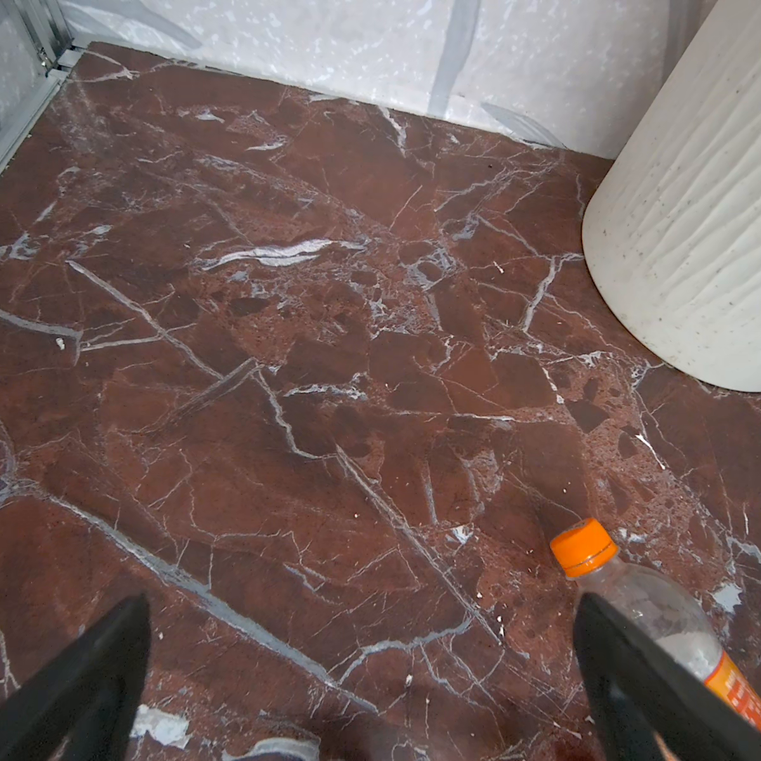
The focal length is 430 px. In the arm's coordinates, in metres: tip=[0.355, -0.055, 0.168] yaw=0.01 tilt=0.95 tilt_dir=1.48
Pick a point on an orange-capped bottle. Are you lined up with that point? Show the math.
Orange-capped bottle: pixel (652, 600)
Spot straight below the gripper: (317, 620)
Offset right in the picture ≈ 0.160 m
Offset up in the picture ≈ 0.006 m
Picture right, in the arm's axes = (cos(yaw), sin(yaw)) = (cos(0.01), sin(0.01)) = (1.000, 0.010)
Picture up, in the arm's axes = (-sin(yaw), cos(yaw)) = (-0.010, 1.000)
Move = offset right × picture right + offset up × picture up = 0.160 × (1.000, 0.010) + 0.006 × (-0.010, 1.000) = (0.160, 0.008) m
Goal = tip + move = (0.355, -0.055) + (0.160, 0.008) = (0.515, -0.047) m
Length of the move = √(0.160² + 0.008²) = 0.160 m
Lined up (within 0.02 m)? 0.160 ≥ 0.02, so no
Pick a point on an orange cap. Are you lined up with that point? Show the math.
Orange cap: pixel (585, 548)
Spot straight below the gripper: (317, 620)
Offset right in the picture ≈ 0.139 m
Offset up in the picture ≈ 0.031 m
Picture right, in the arm's axes = (cos(yaw), sin(yaw)) = (cos(0.01), sin(0.01)) = (1.000, 0.010)
Picture up, in the arm's axes = (-sin(yaw), cos(yaw)) = (-0.010, 1.000)
Move = offset right × picture right + offset up × picture up = 0.139 × (1.000, 0.010) + 0.031 × (-0.010, 1.000) = (0.139, 0.032) m
Goal = tip + move = (0.355, -0.055) + (0.139, 0.032) = (0.494, -0.023) m
Length of the move = √(0.139² + 0.032²) = 0.143 m
Lined up (within 0.02 m)? 0.143 ≥ 0.02, so no
